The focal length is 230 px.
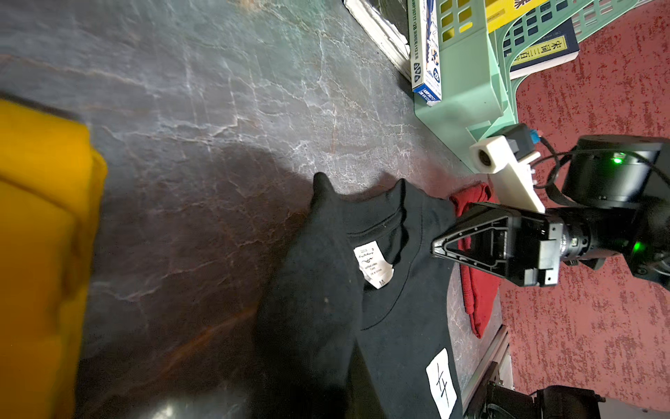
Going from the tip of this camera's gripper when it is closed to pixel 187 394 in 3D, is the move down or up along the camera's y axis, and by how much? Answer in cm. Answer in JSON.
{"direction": "down", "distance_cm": 2.5}

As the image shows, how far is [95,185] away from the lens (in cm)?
8.2

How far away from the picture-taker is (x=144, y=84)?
101 mm

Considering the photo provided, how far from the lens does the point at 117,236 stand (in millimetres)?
90

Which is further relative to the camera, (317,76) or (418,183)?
(418,183)

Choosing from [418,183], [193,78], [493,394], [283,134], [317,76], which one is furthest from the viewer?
[493,394]

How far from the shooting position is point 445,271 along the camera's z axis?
1.003ft

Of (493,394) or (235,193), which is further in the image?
(493,394)

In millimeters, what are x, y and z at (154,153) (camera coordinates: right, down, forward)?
(-77, -22, 101)

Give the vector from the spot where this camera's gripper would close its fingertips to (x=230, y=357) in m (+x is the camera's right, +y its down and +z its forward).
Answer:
(-0.050, 0.019, 0.021)

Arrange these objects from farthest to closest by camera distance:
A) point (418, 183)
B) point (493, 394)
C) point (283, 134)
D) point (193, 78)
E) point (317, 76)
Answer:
point (493, 394)
point (418, 183)
point (317, 76)
point (283, 134)
point (193, 78)

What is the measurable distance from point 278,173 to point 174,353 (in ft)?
0.318

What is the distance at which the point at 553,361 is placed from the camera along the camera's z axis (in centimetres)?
58.1

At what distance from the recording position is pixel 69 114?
0.276ft

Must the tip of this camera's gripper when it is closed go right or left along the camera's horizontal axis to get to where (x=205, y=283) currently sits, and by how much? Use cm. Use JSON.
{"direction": "left", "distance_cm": 6.0}

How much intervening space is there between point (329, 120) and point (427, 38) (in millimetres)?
192

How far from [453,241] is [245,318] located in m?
0.234

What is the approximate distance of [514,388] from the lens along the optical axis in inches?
24.79

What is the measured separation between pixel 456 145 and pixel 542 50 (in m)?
0.291

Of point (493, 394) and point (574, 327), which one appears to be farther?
point (574, 327)

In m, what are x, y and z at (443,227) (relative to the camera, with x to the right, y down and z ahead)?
(0.129, 0.022, 0.275)

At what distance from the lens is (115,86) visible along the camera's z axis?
94mm

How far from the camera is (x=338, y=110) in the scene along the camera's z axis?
0.650 ft

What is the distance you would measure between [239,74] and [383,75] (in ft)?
0.602

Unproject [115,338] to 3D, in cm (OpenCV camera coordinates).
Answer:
(-8.1, 4.5, 8.7)

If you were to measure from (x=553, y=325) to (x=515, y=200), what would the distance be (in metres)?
0.556

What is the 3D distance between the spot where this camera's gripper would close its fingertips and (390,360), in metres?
0.122
